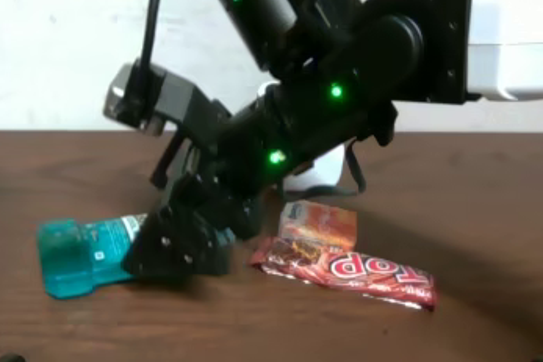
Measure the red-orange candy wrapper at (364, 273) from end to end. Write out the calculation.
Physical size: about 16.8 cm
Edges: (258, 249), (435, 290)
Size in the image = sqrt((435 - 258)^2 + (290 - 249)^2) = 182 px
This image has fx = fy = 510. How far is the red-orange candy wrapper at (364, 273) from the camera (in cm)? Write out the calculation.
Depth = focal length * physical size / size in the image = 510 * 16.8 / 182 = 47.1 cm
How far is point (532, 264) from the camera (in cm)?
54.1
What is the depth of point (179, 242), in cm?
33.9
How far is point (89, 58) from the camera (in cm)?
59.5
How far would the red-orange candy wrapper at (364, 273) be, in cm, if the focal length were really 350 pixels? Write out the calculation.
Depth = focal length * physical size / size in the image = 350 * 16.8 / 182 = 32.3 cm
